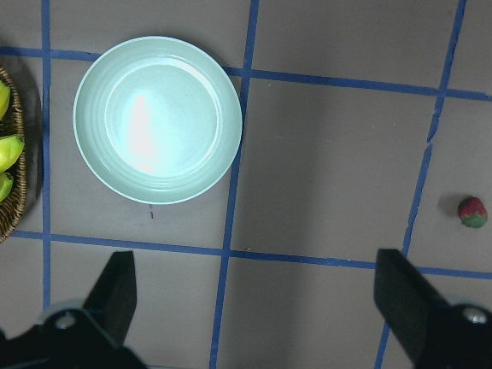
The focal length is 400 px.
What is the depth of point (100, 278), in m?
0.122
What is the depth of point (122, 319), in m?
0.127
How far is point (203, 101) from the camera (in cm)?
47.2
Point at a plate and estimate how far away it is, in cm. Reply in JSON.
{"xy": [156, 112], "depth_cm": 47.5}
